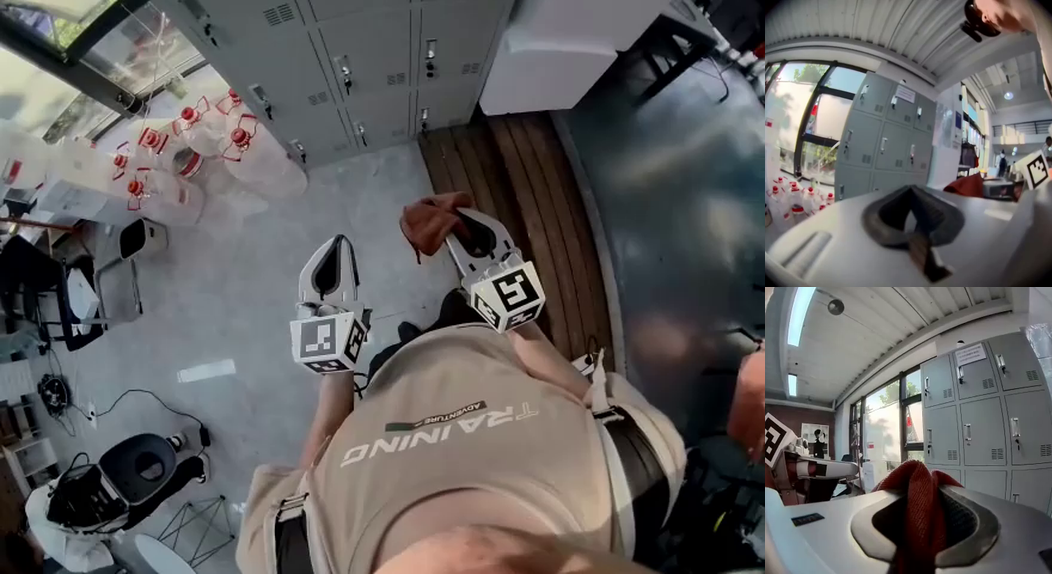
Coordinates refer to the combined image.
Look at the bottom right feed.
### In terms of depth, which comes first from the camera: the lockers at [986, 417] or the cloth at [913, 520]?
cloth

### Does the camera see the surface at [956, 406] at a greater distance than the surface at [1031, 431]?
yes

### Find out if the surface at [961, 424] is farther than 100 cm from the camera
no

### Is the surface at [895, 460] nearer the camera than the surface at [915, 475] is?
no

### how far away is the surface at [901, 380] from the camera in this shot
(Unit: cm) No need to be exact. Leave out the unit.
220

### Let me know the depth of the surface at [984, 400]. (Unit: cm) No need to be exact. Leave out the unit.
59

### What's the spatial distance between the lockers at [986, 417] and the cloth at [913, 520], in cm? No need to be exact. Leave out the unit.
71

